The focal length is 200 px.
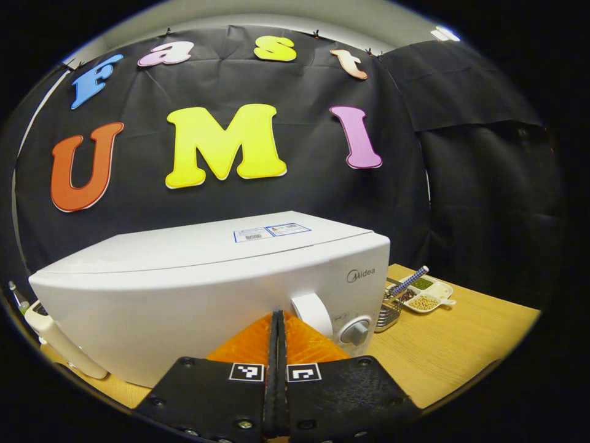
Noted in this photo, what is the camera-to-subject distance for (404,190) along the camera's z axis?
736mm

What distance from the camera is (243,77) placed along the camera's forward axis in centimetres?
49.0

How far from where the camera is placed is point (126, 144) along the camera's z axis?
36.4 centimetres

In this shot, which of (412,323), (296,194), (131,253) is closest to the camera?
(131,253)

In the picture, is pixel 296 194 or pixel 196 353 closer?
pixel 196 353

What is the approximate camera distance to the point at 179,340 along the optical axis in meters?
0.113

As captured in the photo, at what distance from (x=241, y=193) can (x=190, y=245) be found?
0.355 metres

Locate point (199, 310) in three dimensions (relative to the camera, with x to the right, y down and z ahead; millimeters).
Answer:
(-68, 73, 116)

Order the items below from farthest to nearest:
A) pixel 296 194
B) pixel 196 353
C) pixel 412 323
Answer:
pixel 296 194 → pixel 412 323 → pixel 196 353

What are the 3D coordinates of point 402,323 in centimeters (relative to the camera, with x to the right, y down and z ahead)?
(23.4, 24.4, 32.2)

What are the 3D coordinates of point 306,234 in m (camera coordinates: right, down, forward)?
(0.012, 0.015, 0.203)

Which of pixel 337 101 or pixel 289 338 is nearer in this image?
pixel 289 338

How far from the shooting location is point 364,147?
0.653 metres

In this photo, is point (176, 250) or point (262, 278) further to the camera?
point (176, 250)

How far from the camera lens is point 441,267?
755 millimetres

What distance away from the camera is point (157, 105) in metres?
0.388

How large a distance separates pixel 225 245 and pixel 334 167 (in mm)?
529

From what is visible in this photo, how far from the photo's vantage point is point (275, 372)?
64 mm

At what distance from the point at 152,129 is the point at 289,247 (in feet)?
1.875

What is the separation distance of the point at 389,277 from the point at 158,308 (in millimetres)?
586

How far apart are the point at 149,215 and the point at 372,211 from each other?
0.718 m

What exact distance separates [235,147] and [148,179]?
26.8 centimetres

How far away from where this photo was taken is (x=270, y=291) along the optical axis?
0.132 metres
